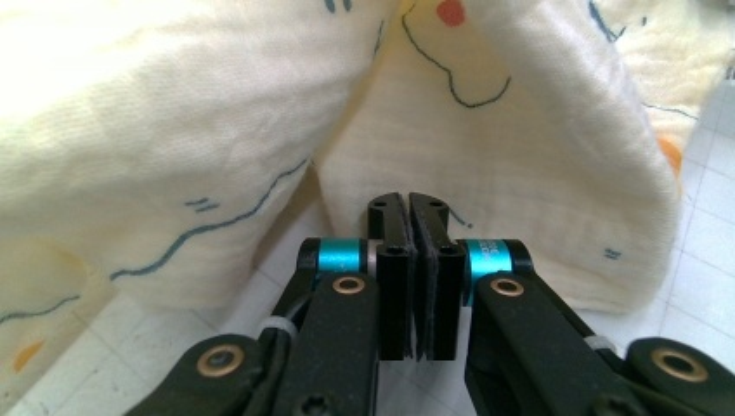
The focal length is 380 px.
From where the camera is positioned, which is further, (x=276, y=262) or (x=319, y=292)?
(x=276, y=262)

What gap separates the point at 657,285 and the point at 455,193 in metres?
0.064

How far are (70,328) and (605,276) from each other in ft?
0.468

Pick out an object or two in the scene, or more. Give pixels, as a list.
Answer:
- cloth [522,130]

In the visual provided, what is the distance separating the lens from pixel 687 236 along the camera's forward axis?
4.66 inches

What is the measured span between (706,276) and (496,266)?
0.267ft

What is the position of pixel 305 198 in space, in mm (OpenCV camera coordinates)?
(-18, -3, 109)

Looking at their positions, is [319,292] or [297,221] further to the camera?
[297,221]

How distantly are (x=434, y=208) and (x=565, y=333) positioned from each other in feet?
0.149

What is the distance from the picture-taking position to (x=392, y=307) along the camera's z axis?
0.264 ft

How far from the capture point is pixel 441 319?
0.079 meters

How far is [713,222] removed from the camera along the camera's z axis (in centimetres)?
12.1

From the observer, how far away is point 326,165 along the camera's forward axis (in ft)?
0.383

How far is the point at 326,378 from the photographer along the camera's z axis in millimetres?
51

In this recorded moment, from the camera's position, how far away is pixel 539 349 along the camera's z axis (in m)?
0.056

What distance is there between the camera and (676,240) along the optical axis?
0.386 ft

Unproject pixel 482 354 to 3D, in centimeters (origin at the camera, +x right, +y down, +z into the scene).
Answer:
(2.1, 2.7, 7.0)

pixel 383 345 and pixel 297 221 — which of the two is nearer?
pixel 383 345
